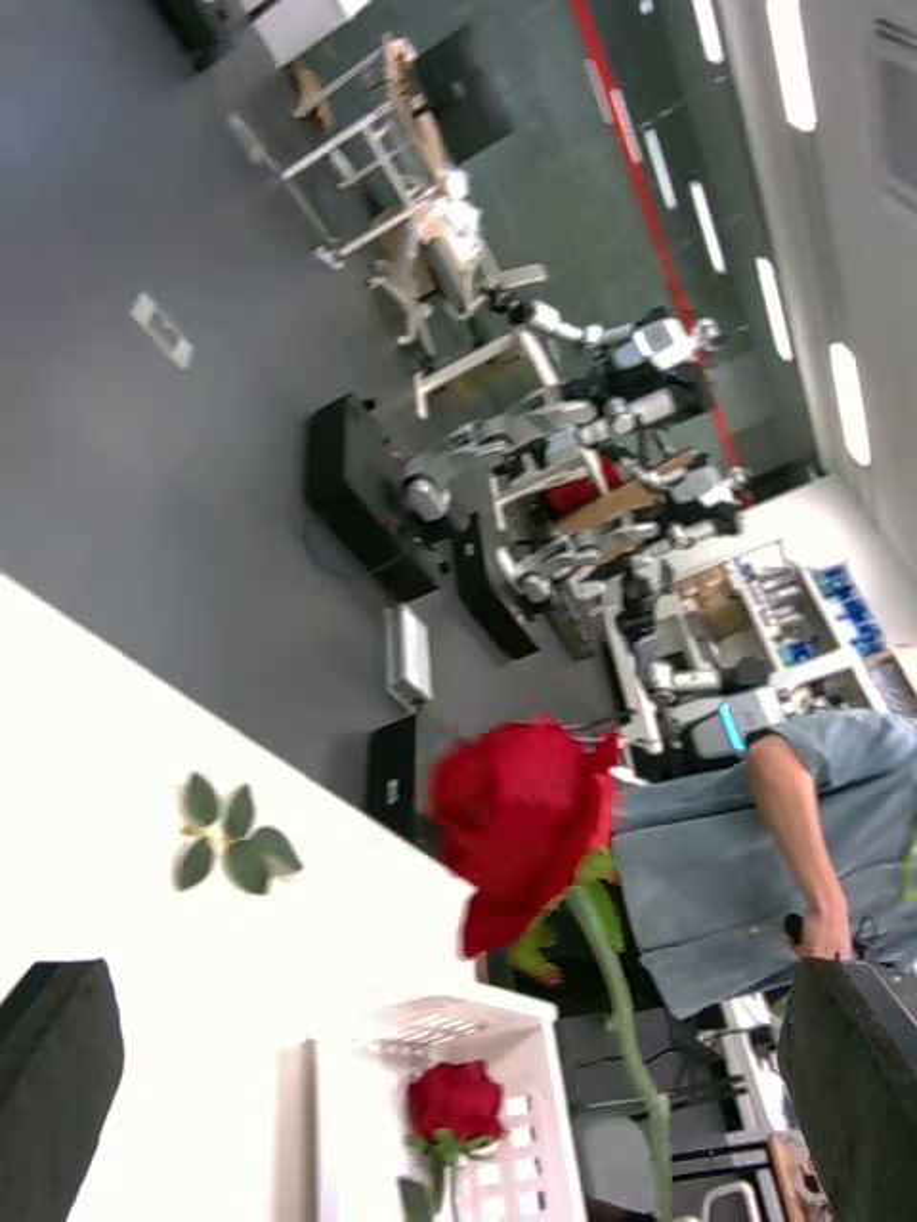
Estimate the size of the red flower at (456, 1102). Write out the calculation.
Real span ≈ 8.3 cm
Edge pixels: (407, 1105), (501, 1101)
Span in the image = √((501 - 407)² + (1105 - 1101)²) = 94 px
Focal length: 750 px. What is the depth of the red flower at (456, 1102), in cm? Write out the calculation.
Distance from the camera = focal length × real span / span in the image = 750 × 8.3 / 94 = 66.2 cm
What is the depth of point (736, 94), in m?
4.602
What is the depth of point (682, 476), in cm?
403.1
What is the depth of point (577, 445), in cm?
273.0
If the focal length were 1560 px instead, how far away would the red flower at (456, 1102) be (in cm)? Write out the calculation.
Distance from the camera = focal length × real span / span in the image = 1560 × 8.3 / 94 = 137.7 cm
